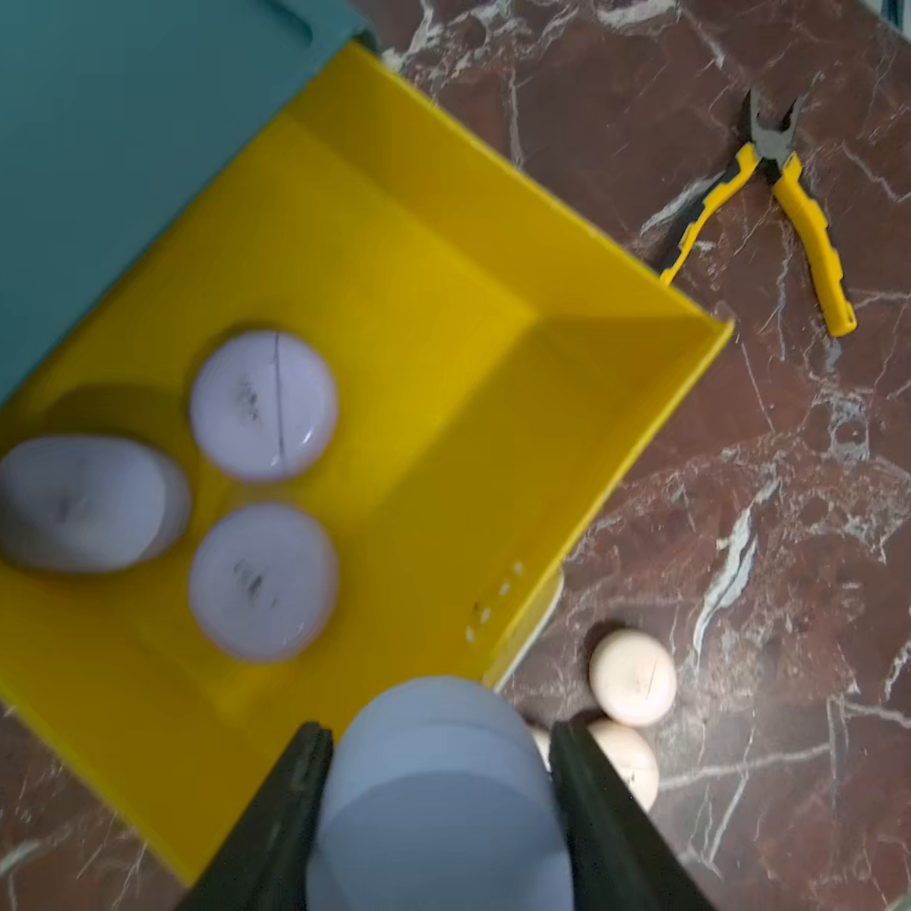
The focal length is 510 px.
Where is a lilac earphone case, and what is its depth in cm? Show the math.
Position in the image: (438, 795)
Opposite edges: (323, 794), (555, 794)
Size in pixels = 555 - 323 = 232 px
Real size: about 3.5 cm
Distance from the camera = focal length * real size / size in pixels = 510 * 3.5 / 232 = 7.7 cm
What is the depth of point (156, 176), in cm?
13.5
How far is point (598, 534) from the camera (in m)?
0.333
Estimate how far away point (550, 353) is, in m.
0.197
